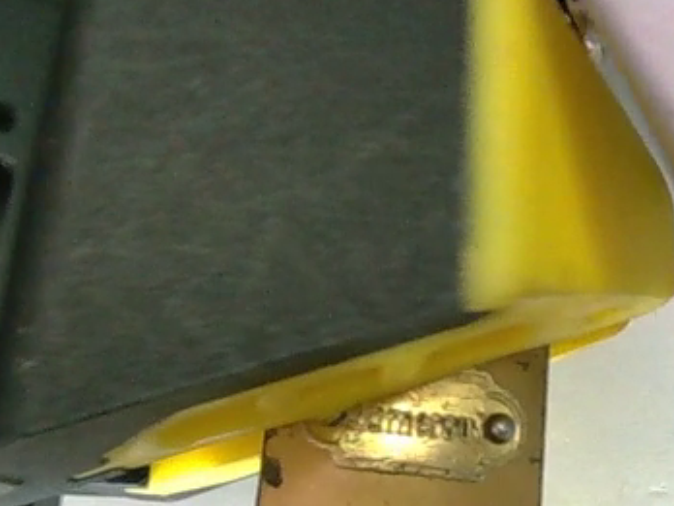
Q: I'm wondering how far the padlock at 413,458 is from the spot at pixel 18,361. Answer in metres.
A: around 0.040 m
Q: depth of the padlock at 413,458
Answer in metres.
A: around 0.075 m
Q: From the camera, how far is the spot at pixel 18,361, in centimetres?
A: around 5.0 cm
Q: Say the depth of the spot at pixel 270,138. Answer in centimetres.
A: around 5.8 cm
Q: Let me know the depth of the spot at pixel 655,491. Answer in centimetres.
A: around 11.0 cm
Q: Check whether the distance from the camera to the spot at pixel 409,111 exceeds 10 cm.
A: no
